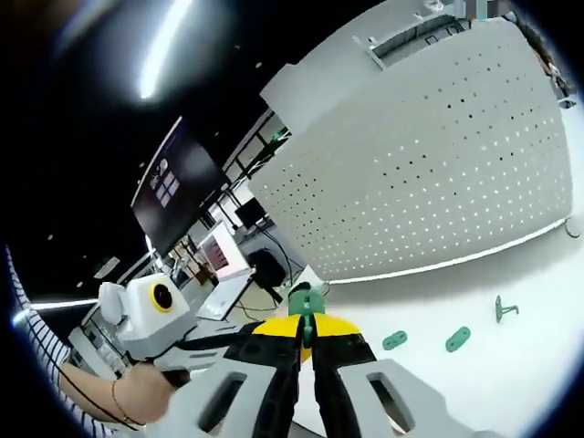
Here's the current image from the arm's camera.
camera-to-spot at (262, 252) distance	2.7 metres
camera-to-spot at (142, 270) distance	4.0 metres
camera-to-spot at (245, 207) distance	3.0 metres
